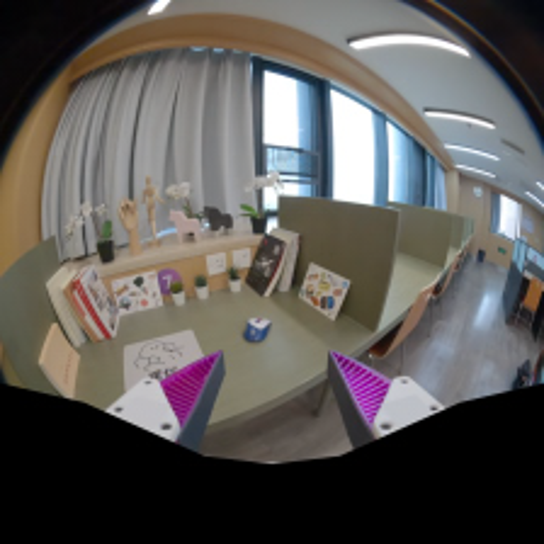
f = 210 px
Input: The surface at (285, 176) is further than the green desk located at (280, 365) by how much? Answer in a sentence.
Output: The surface at (285, 176) is more remote from the camera than the green desk located at (280, 365) by 1.046 m.
Input: checking depth order, the surface at (200, 268) or the green partition located at (389, 244) nearer the camera? Answer in a sentence.
Output: Between the surface at (200, 268) and the green partition located at (389, 244), the one closer to the camera is the green partition located at (389, 244).
Input: Distance from camera: which is greater, the surface at (263, 309) or the small blue box located at (258, 329)? Answer in a sentence.
Output: When the surface at (263, 309) and the small blue box located at (258, 329) are compared by camera distance, the farther is the surface at (263, 309).
Input: the depth at the surface at (321, 353)? Answer in a sentence.
Output: From the viewpoint of this photo, the surface at (321, 353) is 0.561 m away.
Input: What's the camera depth reading for the surface at (406, 270)? Answer in a sentence.
Output: The camera is separated from the surface at (406, 270) by 1.112 m.
Input: Range to the surface at (416, 183)? Answer in a sentence.
Output: The surface at (416, 183) has a depth from the camera of 2.895 m.
Input: So is the surface at (231, 431) further from the camera than 0.44 m, would you say? True or false?
Output: True.
Input: Work out how far the green desk located at (280, 365) is from the surface at (231, 431). Reply in plain English.
Output: Straight-line distance, the green desk located at (280, 365) to the surface at (231, 431): 0.776 m.
